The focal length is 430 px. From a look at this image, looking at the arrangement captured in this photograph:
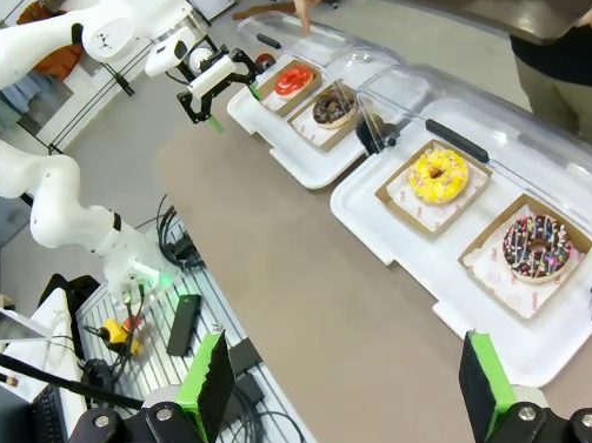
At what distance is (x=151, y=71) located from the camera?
0.62m

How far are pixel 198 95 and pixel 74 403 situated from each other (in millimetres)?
837

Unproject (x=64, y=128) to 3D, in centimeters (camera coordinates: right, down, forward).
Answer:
(-232.3, -92.1, 376.7)

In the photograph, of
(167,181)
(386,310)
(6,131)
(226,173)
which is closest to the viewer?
(386,310)

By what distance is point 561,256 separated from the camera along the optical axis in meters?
0.47

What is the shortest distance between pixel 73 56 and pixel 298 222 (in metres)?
3.52

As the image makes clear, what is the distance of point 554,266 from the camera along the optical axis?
466mm

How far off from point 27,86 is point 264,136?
3.36m

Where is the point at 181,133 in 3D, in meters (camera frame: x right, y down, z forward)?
(-0.318, -0.243, 1.139)

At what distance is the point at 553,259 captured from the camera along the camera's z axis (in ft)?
1.54

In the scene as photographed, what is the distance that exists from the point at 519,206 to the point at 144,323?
0.91 m

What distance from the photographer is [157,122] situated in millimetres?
3127

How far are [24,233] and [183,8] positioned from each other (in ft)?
12.87

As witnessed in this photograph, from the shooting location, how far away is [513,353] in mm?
461

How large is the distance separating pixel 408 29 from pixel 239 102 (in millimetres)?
1773

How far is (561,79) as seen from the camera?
0.78 meters

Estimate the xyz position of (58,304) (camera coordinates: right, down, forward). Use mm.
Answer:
(-742, 255, 1169)

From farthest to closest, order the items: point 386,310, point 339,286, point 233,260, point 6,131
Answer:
point 6,131 > point 233,260 > point 339,286 > point 386,310

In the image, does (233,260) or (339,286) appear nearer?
(339,286)

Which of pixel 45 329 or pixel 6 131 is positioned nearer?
pixel 45 329

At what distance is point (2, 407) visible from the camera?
87.4 centimetres

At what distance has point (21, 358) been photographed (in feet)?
3.75
